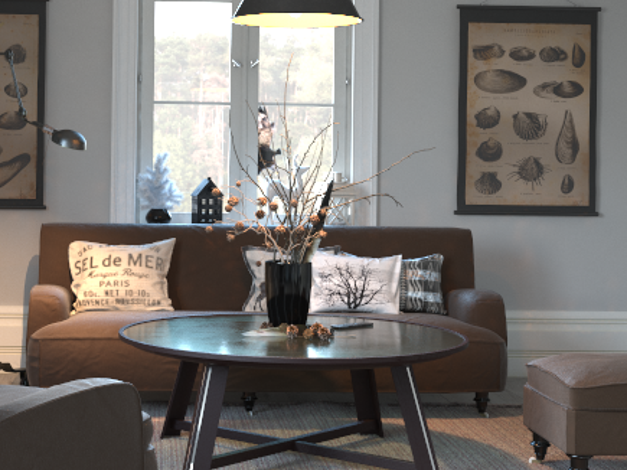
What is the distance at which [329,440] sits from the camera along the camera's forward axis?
17.1ft

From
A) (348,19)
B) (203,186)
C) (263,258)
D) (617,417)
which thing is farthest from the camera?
(203,186)

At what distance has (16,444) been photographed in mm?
2995

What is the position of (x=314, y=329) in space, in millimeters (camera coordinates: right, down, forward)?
(2, 343, 4722)

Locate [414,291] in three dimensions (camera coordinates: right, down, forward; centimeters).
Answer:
(47, 27, 619)

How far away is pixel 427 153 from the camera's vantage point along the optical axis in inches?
276

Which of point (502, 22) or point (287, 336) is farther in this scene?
point (502, 22)

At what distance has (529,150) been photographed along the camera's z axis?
7.05m

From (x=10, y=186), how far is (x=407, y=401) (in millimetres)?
3002

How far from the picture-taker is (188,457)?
172 inches

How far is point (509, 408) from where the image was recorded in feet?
19.9

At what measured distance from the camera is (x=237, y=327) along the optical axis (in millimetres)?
4978

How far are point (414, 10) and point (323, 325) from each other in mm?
2469

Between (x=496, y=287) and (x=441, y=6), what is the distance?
1557 mm

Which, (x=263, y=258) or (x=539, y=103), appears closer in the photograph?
(x=263, y=258)

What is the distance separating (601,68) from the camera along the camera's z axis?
7.12 meters

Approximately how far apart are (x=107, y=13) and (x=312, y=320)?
2390 mm

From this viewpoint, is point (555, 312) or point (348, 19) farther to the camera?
point (555, 312)

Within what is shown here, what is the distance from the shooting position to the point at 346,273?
6.05 metres

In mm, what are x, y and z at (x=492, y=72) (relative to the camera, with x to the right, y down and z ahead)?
(962, -880, 6997)

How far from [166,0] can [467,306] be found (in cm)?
234

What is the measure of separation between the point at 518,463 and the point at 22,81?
131 inches

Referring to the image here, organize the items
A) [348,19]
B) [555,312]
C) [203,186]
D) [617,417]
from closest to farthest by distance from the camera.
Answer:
[617,417], [348,19], [203,186], [555,312]
